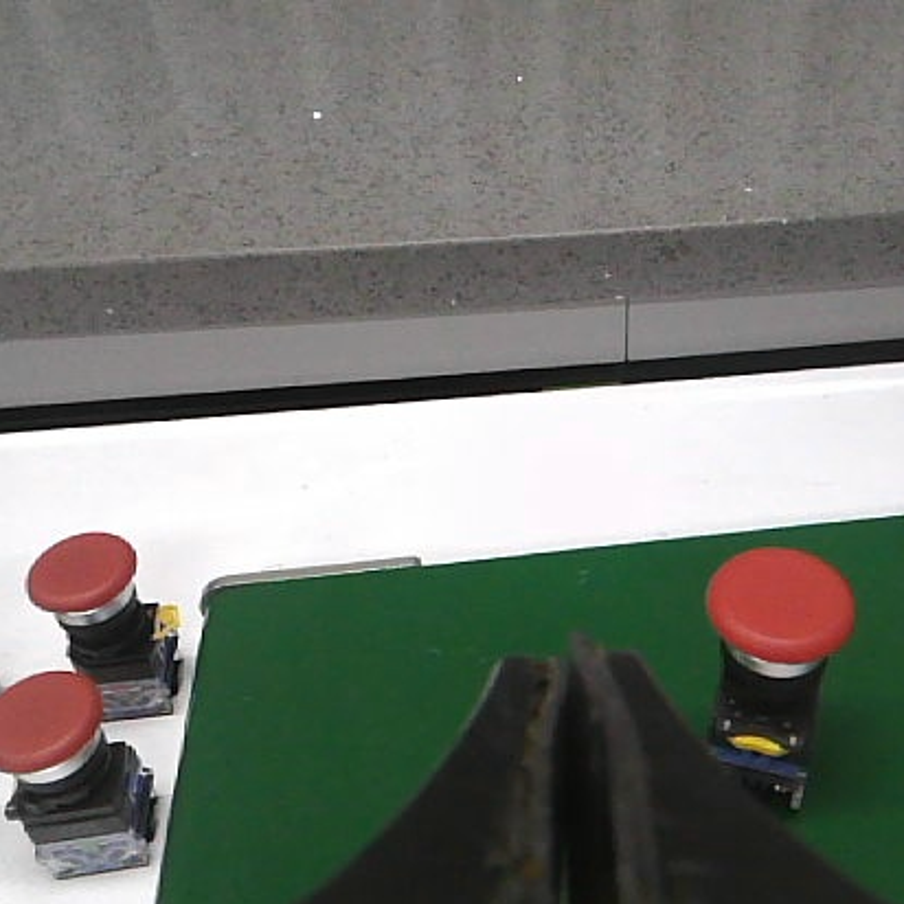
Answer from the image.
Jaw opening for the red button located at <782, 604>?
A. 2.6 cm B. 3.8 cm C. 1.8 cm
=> B
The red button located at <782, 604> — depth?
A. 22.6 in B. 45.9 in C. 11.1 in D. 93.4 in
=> C
